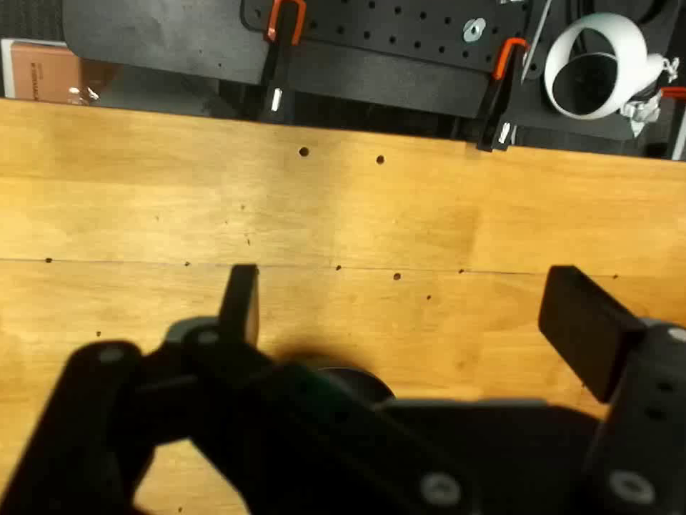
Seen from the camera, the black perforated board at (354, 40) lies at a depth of 0.539 m.
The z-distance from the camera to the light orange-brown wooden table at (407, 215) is 0.614 m.
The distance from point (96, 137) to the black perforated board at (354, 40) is 0.275 m.
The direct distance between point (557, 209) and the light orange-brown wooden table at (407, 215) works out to 0.197 m.
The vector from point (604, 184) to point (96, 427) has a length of 0.706 m.
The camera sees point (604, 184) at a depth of 0.676 m.
